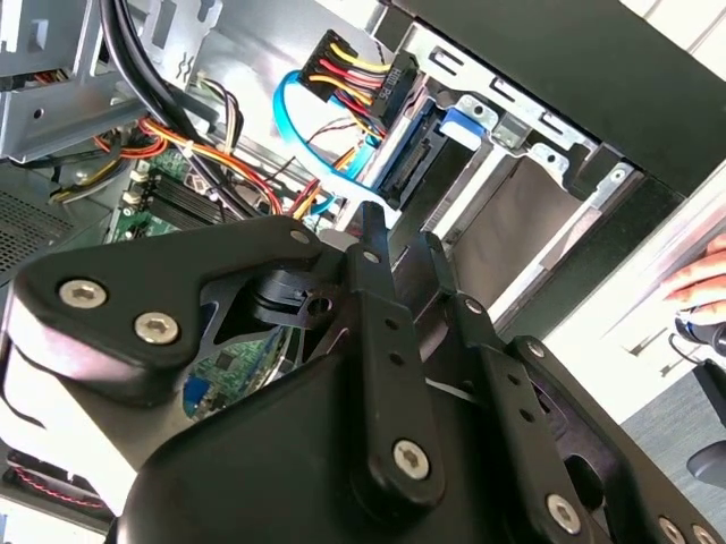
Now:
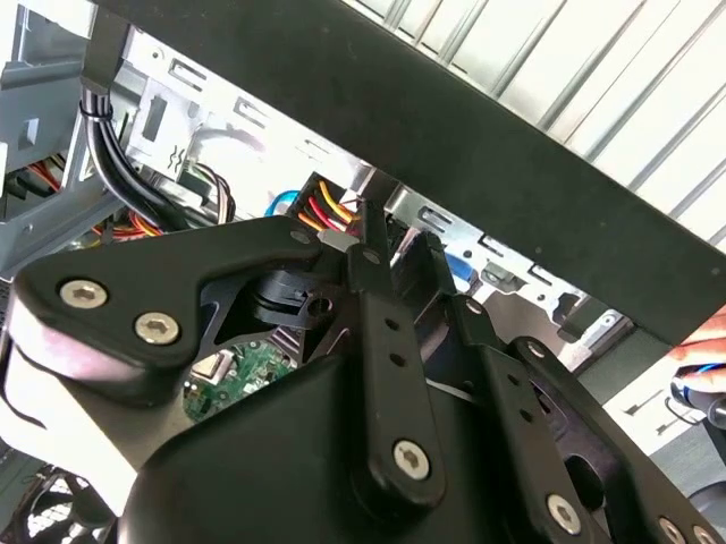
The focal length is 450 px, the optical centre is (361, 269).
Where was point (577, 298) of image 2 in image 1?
[588, 151]
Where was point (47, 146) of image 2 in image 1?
[55, 56]
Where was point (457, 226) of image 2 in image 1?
[469, 68]
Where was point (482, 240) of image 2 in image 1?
[494, 84]
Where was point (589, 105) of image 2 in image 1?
hidden
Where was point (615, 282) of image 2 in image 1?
[626, 124]
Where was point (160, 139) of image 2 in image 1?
[169, 47]
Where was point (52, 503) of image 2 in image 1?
hidden
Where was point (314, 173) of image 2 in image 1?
[327, 32]
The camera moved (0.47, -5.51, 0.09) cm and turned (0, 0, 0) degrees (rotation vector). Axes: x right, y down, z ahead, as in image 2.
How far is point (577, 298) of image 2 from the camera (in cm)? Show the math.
Match in image 1: (588, 151)
Lens distortion: small
Corrected for the turn = (588, 151) rotated by (0, 0, 0) degrees = (588, 151)
Parallax in y = 151 - 298 = -147 px
Pixels from centre = 151 - 269 = -118 px
Depth = (focal length · move down - pixels from centre · move ahead) / parallax = (450 · (-5.51) - (-118) · 0.09) / (-147) = (-2479.5 - (-10.62)) / (-147) = -2468.88 / (-147) = 16.8 cm
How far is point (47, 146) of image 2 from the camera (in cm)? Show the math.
Match in image 1: (55, 56)
Lens distortion: small
Corrected for the turn = (55, 56) rotated by (0, 0, 0) degrees = (55, 56)
Parallax in y = 56 - 146 = -90 px
Pixels from centre = 56 - 269 = -213 px
Depth = (focal length · move down - pixels from centre · move ahead) / parallax = (450 · (-5.51) - (-213) · 0.09) / (-90) = (-2479.5 - (-19.17)) / (-90) = -2460.33 / (-90) = 27.3 cm
